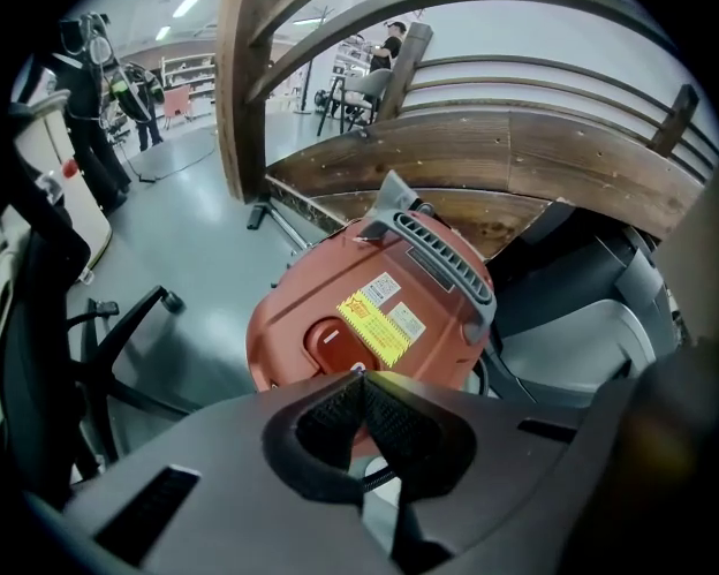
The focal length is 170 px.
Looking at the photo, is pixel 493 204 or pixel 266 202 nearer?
pixel 493 204

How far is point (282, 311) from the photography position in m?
0.137

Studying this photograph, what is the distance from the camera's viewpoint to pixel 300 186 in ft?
2.266

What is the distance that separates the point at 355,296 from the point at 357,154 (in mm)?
536

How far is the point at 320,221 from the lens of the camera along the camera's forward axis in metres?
0.760

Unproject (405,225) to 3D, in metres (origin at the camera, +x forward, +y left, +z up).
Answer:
(0.148, -0.040, 0.056)

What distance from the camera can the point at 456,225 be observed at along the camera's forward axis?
460 millimetres

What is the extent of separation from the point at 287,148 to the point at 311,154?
1.123 m

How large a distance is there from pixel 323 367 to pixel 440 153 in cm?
51.7

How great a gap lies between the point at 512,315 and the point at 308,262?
652 millimetres

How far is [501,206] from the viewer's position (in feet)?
1.152

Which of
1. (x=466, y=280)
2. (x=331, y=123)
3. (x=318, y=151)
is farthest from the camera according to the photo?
(x=331, y=123)

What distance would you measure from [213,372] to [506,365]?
97.3cm

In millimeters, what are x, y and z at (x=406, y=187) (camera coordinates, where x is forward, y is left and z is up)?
(322, -95, 206)

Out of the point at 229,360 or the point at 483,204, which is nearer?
the point at 483,204

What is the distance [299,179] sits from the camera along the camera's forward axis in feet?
2.180

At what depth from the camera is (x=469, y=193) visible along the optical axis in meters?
0.381

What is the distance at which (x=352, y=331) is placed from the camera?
5.24 inches

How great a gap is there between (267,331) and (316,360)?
4.7 cm

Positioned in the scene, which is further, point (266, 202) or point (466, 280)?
point (266, 202)

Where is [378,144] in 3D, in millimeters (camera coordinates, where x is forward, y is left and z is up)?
(418, -54, 413)

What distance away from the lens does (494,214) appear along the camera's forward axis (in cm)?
37.5

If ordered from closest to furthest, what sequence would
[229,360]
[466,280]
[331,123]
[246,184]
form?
[466,280]
[229,360]
[246,184]
[331,123]
